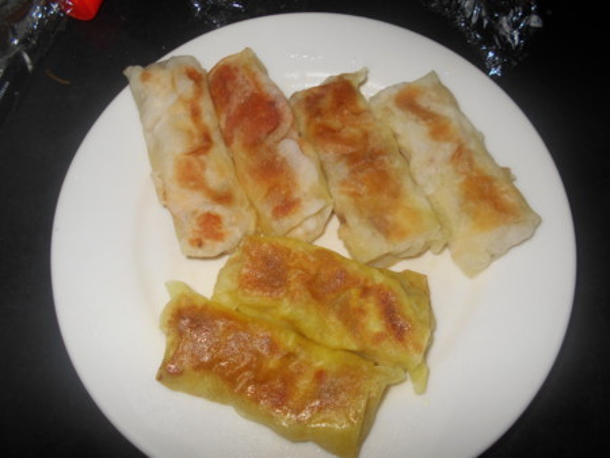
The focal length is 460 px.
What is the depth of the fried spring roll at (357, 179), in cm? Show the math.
Edges: (324, 81), (404, 259)
Actual size: about 10.7 cm
Apparent size = sqrt((404 - 324)^2 + (259 - 81)^2) = 195 px
Depth = focal length * actual size / apparent size = 460 * 10.7 / 195 = 25.2 cm
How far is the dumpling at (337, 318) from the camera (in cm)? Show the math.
Edges: (218, 274), (427, 371)
Actual size: about 11.7 cm
Apparent size = sqrt((427 - 218)^2 + (371 - 274)^2) = 230 px
Depth = focal length * actual size / apparent size = 460 * 11.7 / 230 = 23.4 cm
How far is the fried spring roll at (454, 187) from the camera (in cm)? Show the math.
Edges: (396, 84), (506, 252)
Actual size: about 10.9 cm
Apparent size = sqrt((506 - 396)^2 + (252 - 84)^2) = 201 px
Depth = focal length * actual size / apparent size = 460 * 10.9 / 201 = 24.9 cm
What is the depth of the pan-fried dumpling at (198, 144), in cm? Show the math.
Edges: (156, 62), (223, 254)
Actual size: about 11.0 cm
Apparent size = sqrt((223 - 156)^2 + (254 - 62)^2) = 203 px
Depth = focal length * actual size / apparent size = 460 * 11.0 / 203 = 24.9 cm
